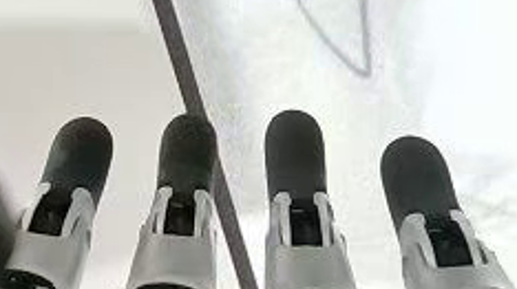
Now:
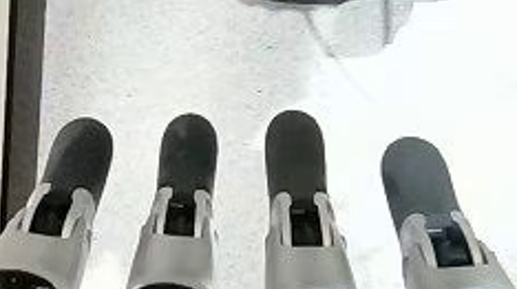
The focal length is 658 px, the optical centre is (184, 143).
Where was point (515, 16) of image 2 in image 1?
out of view
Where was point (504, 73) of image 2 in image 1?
out of view
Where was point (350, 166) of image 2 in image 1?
out of view
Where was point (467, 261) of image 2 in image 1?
on the gripper
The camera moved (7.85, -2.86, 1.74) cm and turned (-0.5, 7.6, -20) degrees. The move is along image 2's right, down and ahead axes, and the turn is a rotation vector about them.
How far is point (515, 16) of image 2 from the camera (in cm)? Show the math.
Same point in image 1: out of view, so can't triangulate
Depth: about 47.0 cm
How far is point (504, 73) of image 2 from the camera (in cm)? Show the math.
Same point in image 1: out of view, so can't triangulate
Depth: about 47.5 cm
